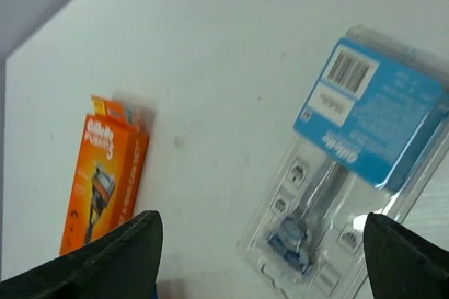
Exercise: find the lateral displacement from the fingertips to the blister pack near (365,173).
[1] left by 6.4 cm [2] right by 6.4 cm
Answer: 2
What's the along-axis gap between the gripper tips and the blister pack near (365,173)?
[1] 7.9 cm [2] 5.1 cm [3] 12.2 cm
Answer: 1
